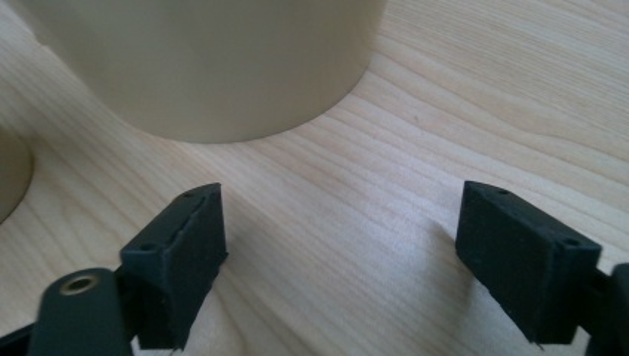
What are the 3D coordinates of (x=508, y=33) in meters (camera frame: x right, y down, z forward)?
(0.094, -0.070, 0.154)

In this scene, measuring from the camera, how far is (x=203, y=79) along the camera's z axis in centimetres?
9.2

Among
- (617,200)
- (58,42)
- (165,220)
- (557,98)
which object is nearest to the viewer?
(165,220)

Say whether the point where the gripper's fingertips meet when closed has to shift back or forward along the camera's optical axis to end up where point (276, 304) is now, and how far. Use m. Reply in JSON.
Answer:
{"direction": "back", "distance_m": 0.018}

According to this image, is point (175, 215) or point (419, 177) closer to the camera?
point (175, 215)

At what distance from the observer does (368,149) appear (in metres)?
0.12

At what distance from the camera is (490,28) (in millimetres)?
156

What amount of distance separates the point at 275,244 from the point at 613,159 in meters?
0.13

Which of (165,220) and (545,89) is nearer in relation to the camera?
(165,220)

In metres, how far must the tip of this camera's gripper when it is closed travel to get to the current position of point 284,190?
0.02

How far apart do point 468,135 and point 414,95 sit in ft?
0.09

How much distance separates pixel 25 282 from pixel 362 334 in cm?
10.2

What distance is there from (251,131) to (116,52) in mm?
47

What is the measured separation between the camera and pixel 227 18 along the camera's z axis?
7.8 centimetres

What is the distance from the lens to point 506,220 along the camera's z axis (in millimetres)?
70

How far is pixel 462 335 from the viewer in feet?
0.30

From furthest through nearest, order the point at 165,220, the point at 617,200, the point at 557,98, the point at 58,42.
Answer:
the point at 557,98 → the point at 617,200 → the point at 58,42 → the point at 165,220

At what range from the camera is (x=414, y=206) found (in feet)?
0.36

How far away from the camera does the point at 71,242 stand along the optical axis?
0.339ft

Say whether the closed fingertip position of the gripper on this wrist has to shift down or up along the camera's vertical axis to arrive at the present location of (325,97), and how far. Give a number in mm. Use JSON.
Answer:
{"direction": "up", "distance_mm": 37}

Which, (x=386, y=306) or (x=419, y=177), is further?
(x=419, y=177)

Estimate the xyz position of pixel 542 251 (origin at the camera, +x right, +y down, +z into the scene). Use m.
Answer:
(0.043, 0.014, 0.061)

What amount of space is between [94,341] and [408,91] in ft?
0.43

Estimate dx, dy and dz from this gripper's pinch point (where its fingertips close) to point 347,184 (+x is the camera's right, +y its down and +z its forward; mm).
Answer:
(3, -4, 2)

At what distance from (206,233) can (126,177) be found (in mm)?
60

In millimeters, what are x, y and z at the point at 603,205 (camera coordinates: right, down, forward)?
(99, 10, 110)

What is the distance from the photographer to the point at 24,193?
0.366 ft
